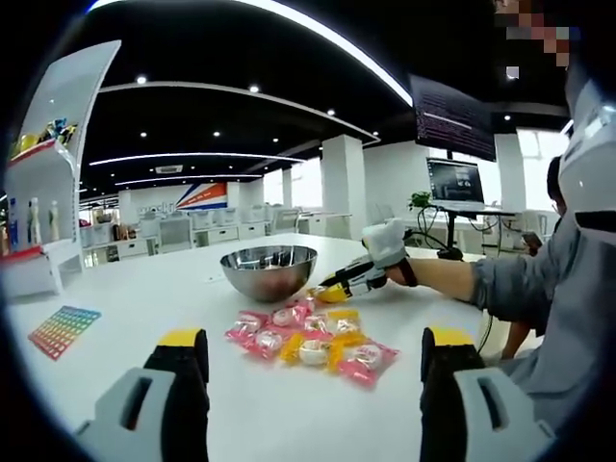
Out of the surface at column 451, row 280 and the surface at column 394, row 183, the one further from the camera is the surface at column 394, row 183.
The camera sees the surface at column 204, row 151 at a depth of 4.35 m.
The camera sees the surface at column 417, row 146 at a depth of 4.22 m.
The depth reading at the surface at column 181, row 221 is 1.91 m.
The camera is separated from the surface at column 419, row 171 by 4.29 m.
